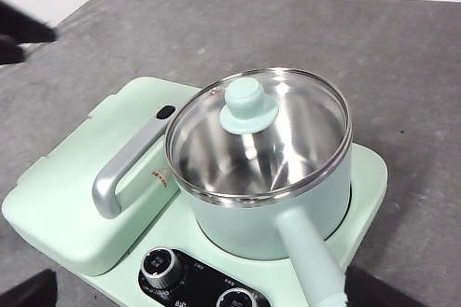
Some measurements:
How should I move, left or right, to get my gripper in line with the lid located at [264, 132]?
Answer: Right
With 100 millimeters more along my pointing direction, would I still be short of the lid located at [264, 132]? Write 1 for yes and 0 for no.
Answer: 1
